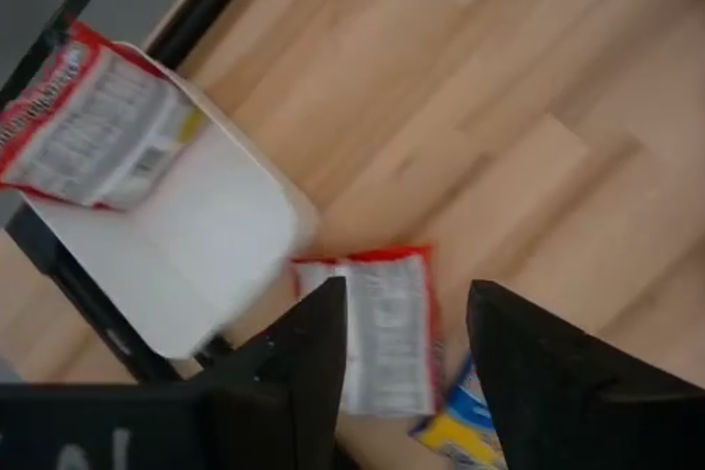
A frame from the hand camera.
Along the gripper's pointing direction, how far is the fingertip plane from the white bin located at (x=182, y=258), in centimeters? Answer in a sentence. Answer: The approach depth from the fingertips to the white bin located at (x=182, y=258) is about 24.1 cm.
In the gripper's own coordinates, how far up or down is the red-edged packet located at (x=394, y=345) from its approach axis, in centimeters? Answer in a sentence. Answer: The gripper's vertical error to the red-edged packet located at (x=394, y=345), expressed in its own frame, is 13.5 cm down.
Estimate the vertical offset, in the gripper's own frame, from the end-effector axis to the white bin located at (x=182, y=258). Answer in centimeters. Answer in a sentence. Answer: The up/down move of the end effector in its own frame that lines it up with the white bin located at (x=182, y=258) is 10.0 cm down.
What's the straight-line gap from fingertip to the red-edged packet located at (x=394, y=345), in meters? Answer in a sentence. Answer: The red-edged packet located at (x=394, y=345) sits 0.220 m from the gripper's fingertips.
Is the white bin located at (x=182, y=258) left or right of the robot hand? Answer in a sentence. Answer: Aligning the TCP with the white bin located at (x=182, y=258) requires a shift to the left.
